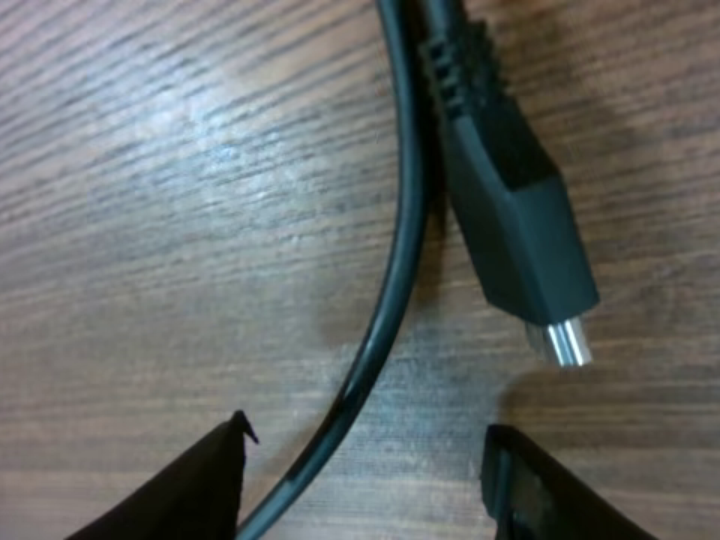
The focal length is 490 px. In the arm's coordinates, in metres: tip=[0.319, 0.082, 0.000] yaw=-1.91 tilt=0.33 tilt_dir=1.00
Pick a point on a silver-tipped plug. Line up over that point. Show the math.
Silver-tipped plug: pixel (560, 344)
Spot straight below the gripper: (389, 407)
Error right in the picture: about 0.031 m
Error up in the picture: about 0.028 m
Picture right, in the arm's axes = (cos(yaw), sin(yaw)) = (cos(-1.91), sin(-1.91)) = (-0.333, -0.943)
Picture up, in the arm's axes = (-sin(yaw), cos(yaw)) = (0.943, -0.333)
Move = error right * picture right + error up * picture up = 0.031 * (-0.333, -0.943) + 0.028 * (0.943, -0.333) = (0.016, -0.039) m
Target = tip + move = (0.319, 0.082) + (0.016, -0.039) = (0.335, 0.043) m
Distance to move = sqrt(0.016^2 + (-0.039)^2) = 0.042 m
Lined up before the move (within 0.02 m)? 0.042 >= 0.02, so no
